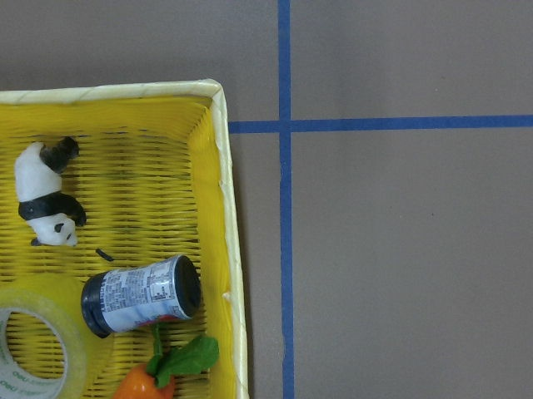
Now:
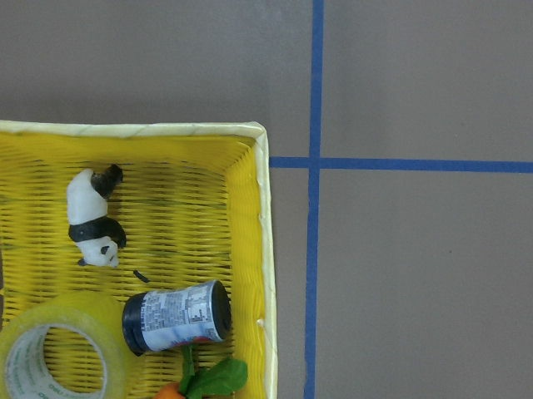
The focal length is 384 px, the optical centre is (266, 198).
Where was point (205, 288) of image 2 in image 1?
[168, 264]
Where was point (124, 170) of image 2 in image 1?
[80, 143]
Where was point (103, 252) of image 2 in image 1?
[57, 230]
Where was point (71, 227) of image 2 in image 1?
[20, 205]
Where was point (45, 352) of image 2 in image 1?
[9, 338]
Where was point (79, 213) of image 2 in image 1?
[27, 189]
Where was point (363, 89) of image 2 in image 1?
[334, 44]
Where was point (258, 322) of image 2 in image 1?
[224, 295]
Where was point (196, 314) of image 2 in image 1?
[159, 292]
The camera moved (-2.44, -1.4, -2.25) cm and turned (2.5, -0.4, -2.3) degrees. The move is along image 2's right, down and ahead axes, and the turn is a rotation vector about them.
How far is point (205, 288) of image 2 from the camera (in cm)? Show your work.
In image 1: (168, 264)
Lens distortion: small
Corrected for the turn = (168, 264) rotated by (-2.5, 0.4, 2.3) degrees = (167, 277)
Shift in x = 167 - 205 = -38 px
Pixels from centre = 167 - 266 = -99 px
Depth = (focal length * move right - pixels from centre * move ahead) / shift = (384 * (-2.44) - (-99) * (-2.25)) / (-38) = (-936.96 - 222.75) / (-38) = -1159.71 / (-38) = 30.5 cm
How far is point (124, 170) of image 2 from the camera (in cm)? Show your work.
In image 1: (80, 143)
Lens distortion: small
Corrected for the turn = (80, 143) rotated by (-2.5, 0.4, 2.3) degrees = (86, 153)
Shift in x = 86 - 124 = -38 px
Pixels from centre = 86 - 266 = -180 px
Depth = (focal length * move right - pixels from centre * move ahead) / shift = (384 * (-2.44) - (-180) * (-2.25)) / (-38) = (-936.96 - 405) / (-38) = -1341.96 / (-38) = 35.3 cm
